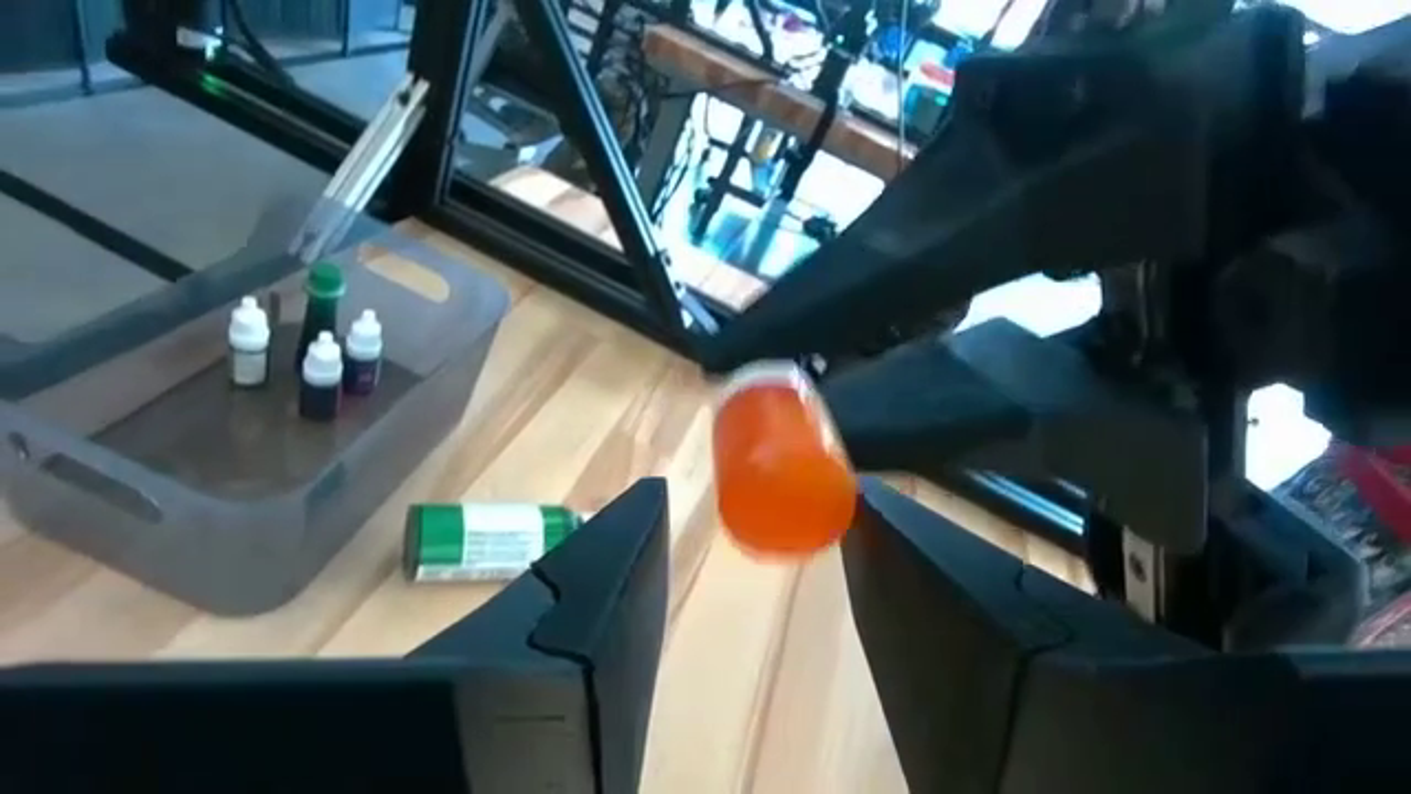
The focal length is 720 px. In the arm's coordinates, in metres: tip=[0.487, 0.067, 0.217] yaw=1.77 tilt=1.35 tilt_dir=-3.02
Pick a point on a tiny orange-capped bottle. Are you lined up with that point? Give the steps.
Tiny orange-capped bottle: pixel (785, 481)
Where the gripper would land if lowered vertically: (769, 511)
Offset right in the picture ≈ -0.005 m, after correcting for the viewing angle (in raw pixels, the point is right of the landing spot)
Offset up in the picture ≈ -0.010 m, after correcting for the viewing angle (in raw pixels, the point is above the landing spot)
Picture right, in the arm's axes = (cos(yaw), sin(yaw)) = (cos(1.77), sin(1.77)) = (-0.198, 0.980)
Picture up, in the arm's axes = (-sin(yaw), cos(yaw)) = (-0.980, -0.198)
Move = offset right * picture right + offset up * picture up = -0.005 * (-0.198, 0.980) + (-0.010) * (-0.980, -0.198) = (0.011, -0.003) m
Target = tip + move = (0.487, 0.067) + (0.011, -0.003) = (0.498, 0.064) m
Distance to move = sqrt(0.011^2 + (-0.003)^2) = 0.011 m
Lined up (within 0.02 m)? 0.011 < 0.02, so yes
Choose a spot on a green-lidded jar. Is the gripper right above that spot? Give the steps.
Green-lidded jar: pixel (472, 541)
Where the gripper would land if lowered vertically: (769, 511)
Offset right in the picture ≈ -0.055 m
Offset up in the picture ≈ 0.149 m, after correcting for the viewing angle (in raw pixels, the point is below the landing spot)
Picture right, in the arm's axes = (cos(yaw), sin(yaw)) = (cos(1.77), sin(1.77)) = (-0.198, 0.980)
Picture up, in the arm's axes = (-sin(yaw), cos(yaw)) = (-0.980, -0.198)
Move = offset right * picture right + offset up * picture up = -0.055 * (-0.198, 0.980) + 0.149 * (-0.980, -0.198) = (-0.135, -0.083) m
Target = tip + move = (0.487, 0.067) + (-0.135, -0.083) = (0.352, -0.016) m
Distance to move = sqrt((-0.135)^2 + (-0.083)^2) = 0.158 m
Lined up (within 0.02 m)? 0.158 >= 0.02, so no
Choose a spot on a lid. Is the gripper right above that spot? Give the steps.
Lid: pixel (325, 285)
Where the gripper would land if lowered vertically: (769, 511)
Offset right in the picture ≈ -0.170 m
Offset up in the picture ≈ 0.264 m
Picture right, in the arm's axes = (cos(yaw), sin(yaw)) = (cos(1.77), sin(1.77)) = (-0.198, 0.980)
Picture up, in the arm's axes = (-sin(yaw), cos(yaw)) = (-0.980, -0.198)
Move = offset right * picture right + offset up * picture up = -0.170 * (-0.198, 0.980) + 0.264 * (-0.980, -0.198) = (-0.225, -0.219) m
Target = tip + move = (0.487, 0.067) + (-0.225, -0.219) = (0.262, -0.152) m
Distance to move = sqrt((-0.225)^2 + (-0.219)^2) = 0.314 m
Lined up (within 0.02 m)? 0.314 >= 0.02, so no
